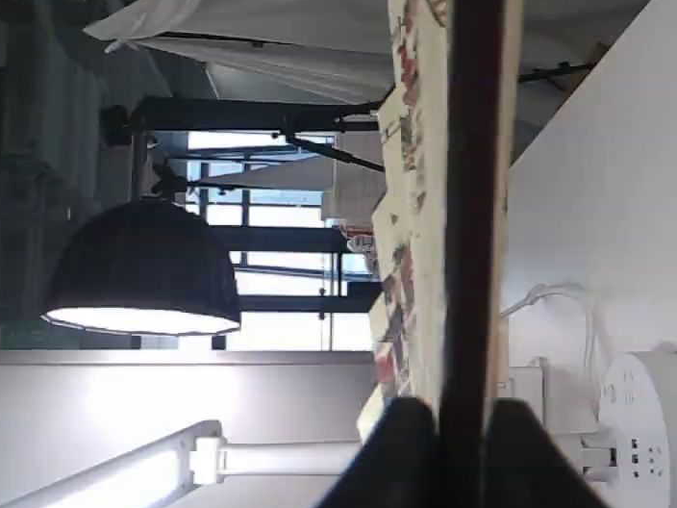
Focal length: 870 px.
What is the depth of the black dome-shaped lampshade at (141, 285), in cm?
349.3
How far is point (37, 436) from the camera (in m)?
3.541
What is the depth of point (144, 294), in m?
3.388
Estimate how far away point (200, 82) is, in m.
7.435
